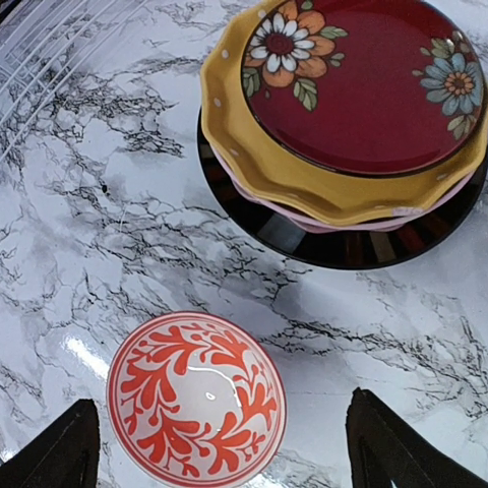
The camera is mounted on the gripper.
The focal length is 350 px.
Prompt: Estimate the distance from the fingertips to the small red-and-white patterned bowl at pixel (x=196, y=399). Report lengths in inches. A rough figure will do.
Response: 6 inches

